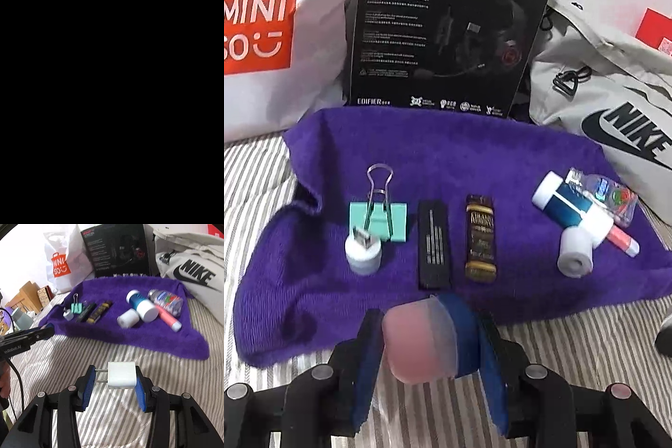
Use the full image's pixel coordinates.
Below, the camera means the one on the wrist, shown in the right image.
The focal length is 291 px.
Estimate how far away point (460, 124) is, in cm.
28.6
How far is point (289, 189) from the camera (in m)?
0.234
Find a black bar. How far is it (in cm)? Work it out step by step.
Location: (434, 246)
Endpoints: (418, 245), (449, 245)
Size in pixels = 449 - 418 = 31 px
Physical size: about 2.2 cm
Depth = focal length * physical size / size in pixels = 291 * 2.2 / 31 = 20.7 cm
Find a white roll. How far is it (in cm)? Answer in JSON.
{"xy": [575, 253], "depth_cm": 20.3}
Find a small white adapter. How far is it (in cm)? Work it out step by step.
Location: (363, 253)
Endpoints: (345, 253), (381, 253)
Size in pixels = 381 - 345 = 36 px
Physical size: about 2.3 cm
Depth = focal length * physical size / size in pixels = 291 * 2.3 / 36 = 18.6 cm
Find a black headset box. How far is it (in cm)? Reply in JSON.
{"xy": [447, 24], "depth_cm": 24.9}
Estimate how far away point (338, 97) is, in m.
0.299
